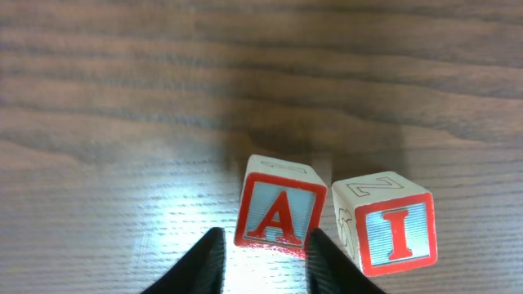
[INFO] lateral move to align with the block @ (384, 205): Right 4.5 cm.
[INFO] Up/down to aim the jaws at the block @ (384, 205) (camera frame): Up.
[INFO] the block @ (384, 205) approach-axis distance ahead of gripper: 0.6 cm.
